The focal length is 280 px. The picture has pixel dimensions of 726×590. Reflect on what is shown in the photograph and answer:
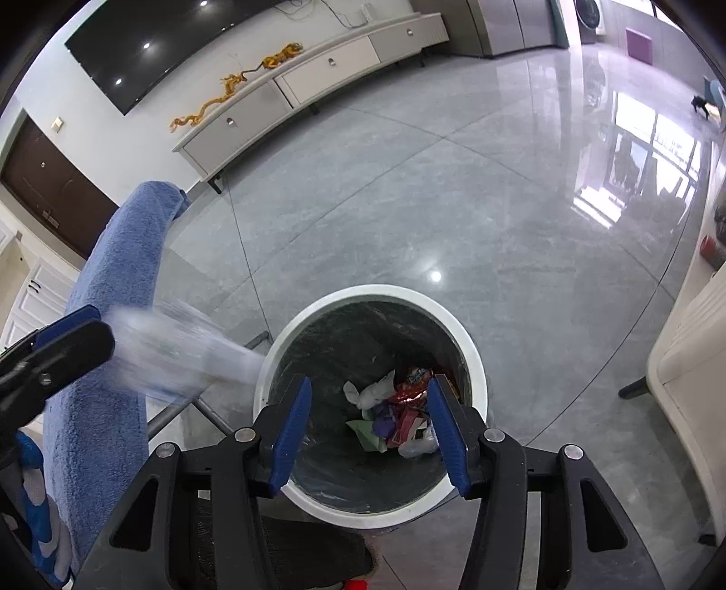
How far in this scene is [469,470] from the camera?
0.07m

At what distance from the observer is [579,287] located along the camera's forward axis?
43.9 cm

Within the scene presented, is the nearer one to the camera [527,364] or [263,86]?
[527,364]

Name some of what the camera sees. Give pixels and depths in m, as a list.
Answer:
- red snack wrapper (413, 381): 0.363 m
- round white-rimmed trash bin (472, 354): 0.224 m
- metal leg (213, 415): 0.375 m

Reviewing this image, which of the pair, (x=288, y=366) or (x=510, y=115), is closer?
(x=288, y=366)

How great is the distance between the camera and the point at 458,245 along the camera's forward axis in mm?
589

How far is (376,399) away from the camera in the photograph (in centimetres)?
38.6

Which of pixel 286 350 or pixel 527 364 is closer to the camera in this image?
pixel 286 350

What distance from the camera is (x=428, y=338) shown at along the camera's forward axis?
0.31m

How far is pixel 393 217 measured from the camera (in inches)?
27.65

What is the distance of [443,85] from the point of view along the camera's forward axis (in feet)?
3.39

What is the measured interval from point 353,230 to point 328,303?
0.47 metres

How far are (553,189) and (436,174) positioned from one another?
33.5cm

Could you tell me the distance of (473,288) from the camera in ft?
1.74

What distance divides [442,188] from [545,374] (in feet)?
1.74

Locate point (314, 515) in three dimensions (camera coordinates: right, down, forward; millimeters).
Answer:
(-51, 194, 207)

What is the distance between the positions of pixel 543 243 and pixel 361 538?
2.144 ft

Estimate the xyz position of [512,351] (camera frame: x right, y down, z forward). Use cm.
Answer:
(25.5, 7.4, 44.8)
